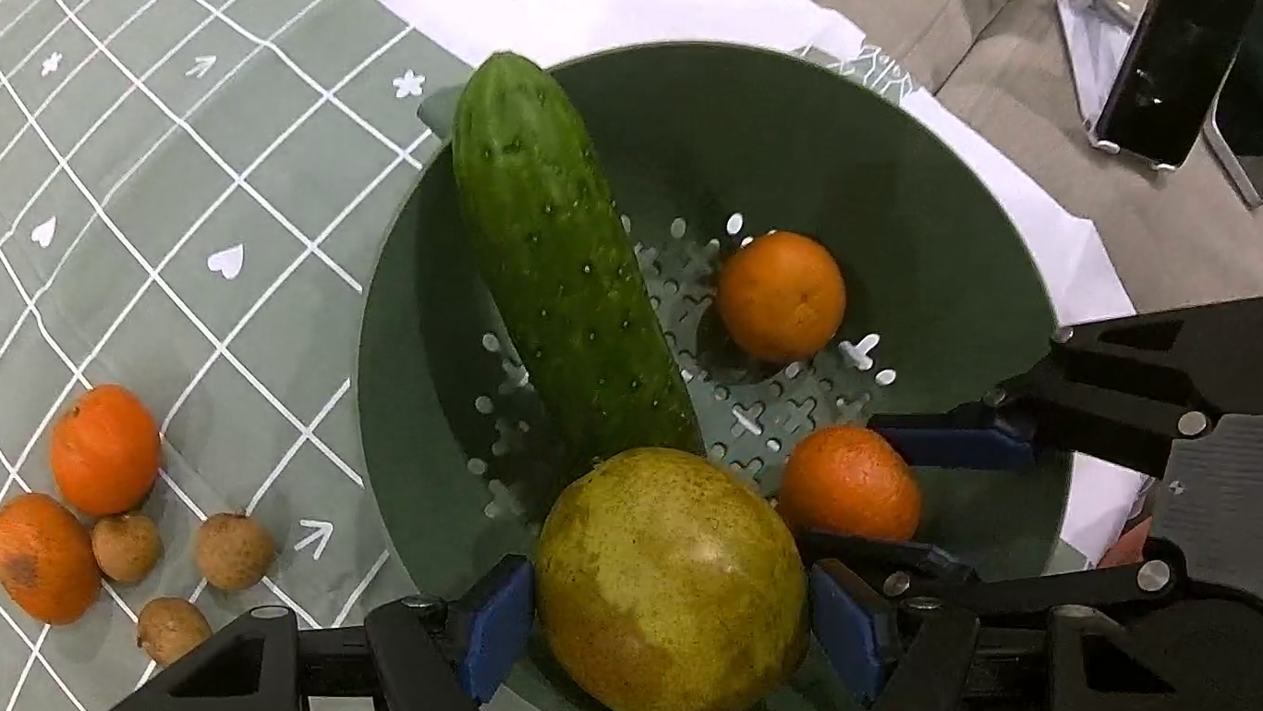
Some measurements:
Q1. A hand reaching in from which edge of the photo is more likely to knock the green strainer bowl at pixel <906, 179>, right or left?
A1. right

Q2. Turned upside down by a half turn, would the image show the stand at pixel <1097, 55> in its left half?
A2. yes

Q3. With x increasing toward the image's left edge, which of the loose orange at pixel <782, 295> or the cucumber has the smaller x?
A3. the loose orange

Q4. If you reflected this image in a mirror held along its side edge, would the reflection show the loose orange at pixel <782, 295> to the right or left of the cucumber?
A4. left

